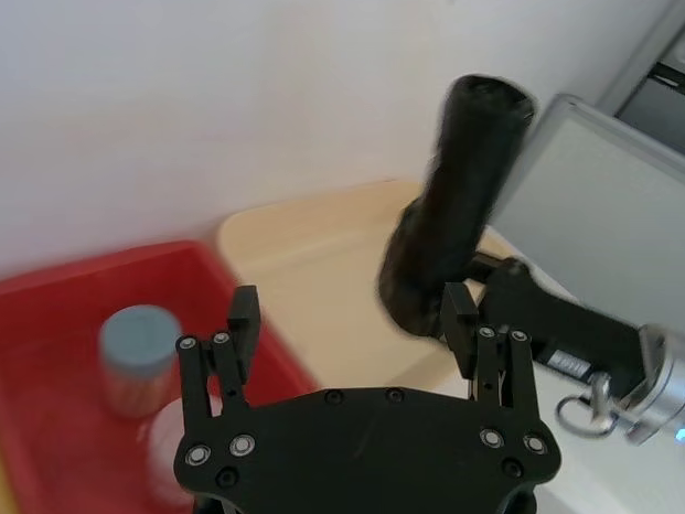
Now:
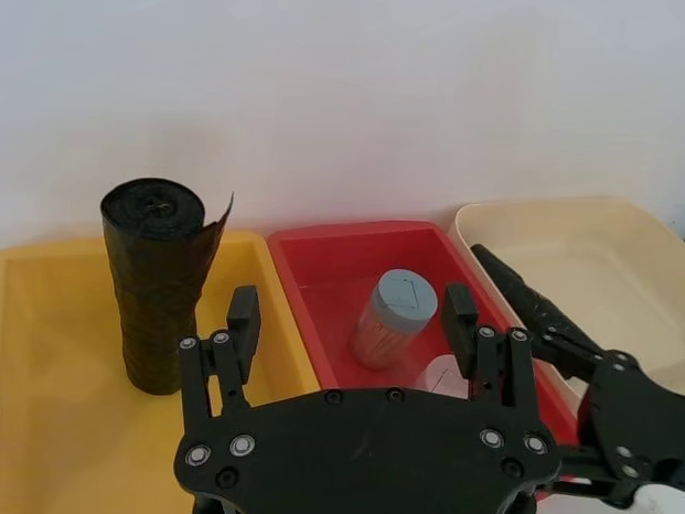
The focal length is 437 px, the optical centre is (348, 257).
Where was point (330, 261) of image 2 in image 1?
[69, 307]
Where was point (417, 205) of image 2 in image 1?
[173, 224]
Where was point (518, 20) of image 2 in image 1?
[210, 18]
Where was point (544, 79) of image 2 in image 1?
[271, 77]
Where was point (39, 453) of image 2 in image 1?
out of view
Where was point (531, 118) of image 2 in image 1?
[273, 117]
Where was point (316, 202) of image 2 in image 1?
[27, 244]
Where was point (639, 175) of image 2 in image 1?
[415, 156]
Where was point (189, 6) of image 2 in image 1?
out of view
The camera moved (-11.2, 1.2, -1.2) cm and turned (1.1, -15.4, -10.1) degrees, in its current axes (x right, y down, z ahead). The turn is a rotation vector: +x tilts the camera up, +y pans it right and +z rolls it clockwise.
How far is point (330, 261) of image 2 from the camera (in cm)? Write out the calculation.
Match in image 1: (69, 307)
Lens distortion: small
With the camera's turn undone = (69, 307) rotated by (-1.1, 15.4, 10.1) degrees = (208, 275)
Disparity in x = 208 - 330 = -122 px
Pixels from centre = 208 - 348 = -140 px
Depth = (focal length * move right - pixels from centre * move ahead) / disparity = (437 * (-11.2) - (-140) * (-1.2)) / (-122) = (-4894.4 - 168) / (-122) = -5062.4 / (-122) = 41.5 cm
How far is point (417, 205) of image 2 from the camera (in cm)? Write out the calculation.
Match in image 1: (173, 224)
Lens distortion: small
With the camera's turn undone = (173, 224) rotated by (-1.1, 15.4, 10.1) degrees = (305, 216)
Disparity in x = 305 - 417 = -112 px
Pixels from centre = 305 - 348 = -43 px
Depth = (focal length * move right - pixels from centre * move ahead) / disparity = (437 * (-11.2) - (-43) * (-1.2)) / (-112) = (-4894.4 - 51.6) / (-112) = -4946 / (-112) = 44.2 cm
